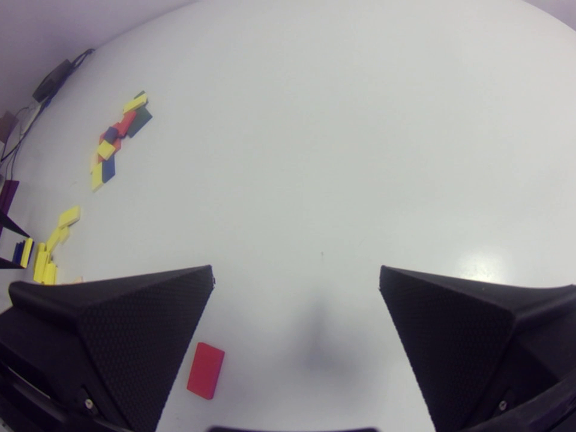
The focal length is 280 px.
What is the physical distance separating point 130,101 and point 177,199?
25.9 cm

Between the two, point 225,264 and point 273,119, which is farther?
point 273,119

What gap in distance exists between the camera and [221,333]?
18.6 centimetres

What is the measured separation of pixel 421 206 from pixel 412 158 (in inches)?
1.69

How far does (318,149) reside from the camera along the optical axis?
0.746 feet

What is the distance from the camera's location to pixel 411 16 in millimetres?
284

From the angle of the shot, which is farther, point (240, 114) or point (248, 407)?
point (240, 114)

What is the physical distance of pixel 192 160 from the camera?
26.3 centimetres

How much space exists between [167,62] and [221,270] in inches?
15.41

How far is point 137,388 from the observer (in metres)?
0.059

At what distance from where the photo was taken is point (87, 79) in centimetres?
53.7

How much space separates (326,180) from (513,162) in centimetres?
16.9

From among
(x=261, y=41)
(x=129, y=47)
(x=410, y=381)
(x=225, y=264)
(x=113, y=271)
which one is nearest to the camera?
(x=410, y=381)

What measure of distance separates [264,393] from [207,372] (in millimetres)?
44

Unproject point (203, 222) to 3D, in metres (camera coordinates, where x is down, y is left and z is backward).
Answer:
(0.006, 0.072, -0.229)

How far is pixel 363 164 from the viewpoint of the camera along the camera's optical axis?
0.211m

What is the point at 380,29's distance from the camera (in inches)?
11.17

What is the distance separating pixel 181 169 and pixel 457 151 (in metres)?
0.259

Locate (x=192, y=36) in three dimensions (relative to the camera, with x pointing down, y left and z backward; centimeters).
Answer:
(-32.9, 18.1, -40.8)

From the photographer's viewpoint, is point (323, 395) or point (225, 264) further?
point (225, 264)

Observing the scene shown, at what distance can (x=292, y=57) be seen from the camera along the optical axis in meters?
0.294

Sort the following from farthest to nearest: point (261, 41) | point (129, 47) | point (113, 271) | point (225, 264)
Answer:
point (129, 47) > point (261, 41) > point (113, 271) > point (225, 264)

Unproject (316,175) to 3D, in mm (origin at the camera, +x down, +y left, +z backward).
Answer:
(-32, -23, -218)
